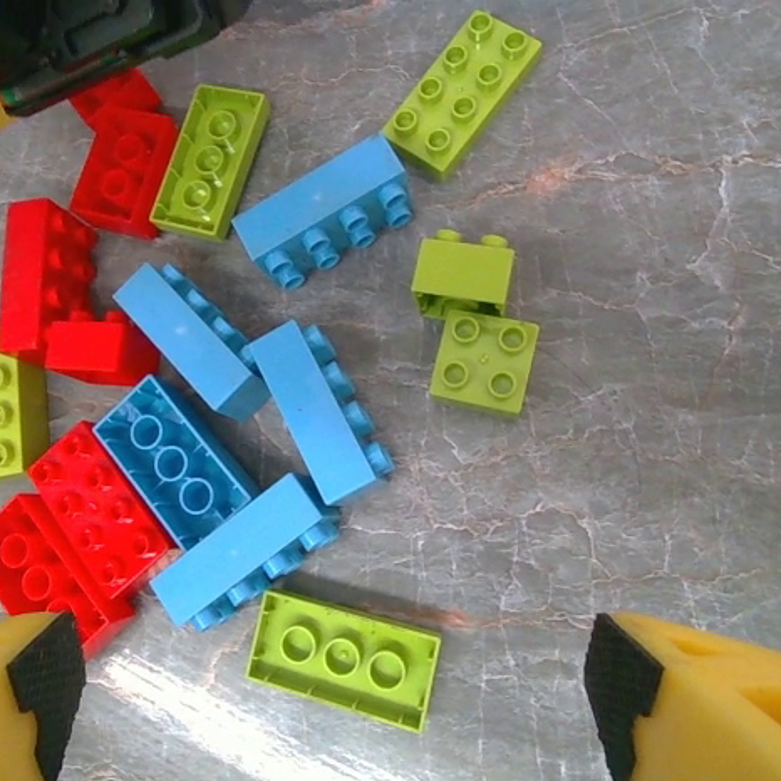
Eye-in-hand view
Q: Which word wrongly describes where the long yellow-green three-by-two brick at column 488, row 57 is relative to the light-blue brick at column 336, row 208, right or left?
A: left
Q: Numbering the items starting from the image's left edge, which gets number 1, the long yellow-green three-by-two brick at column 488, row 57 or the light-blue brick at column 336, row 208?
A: the light-blue brick
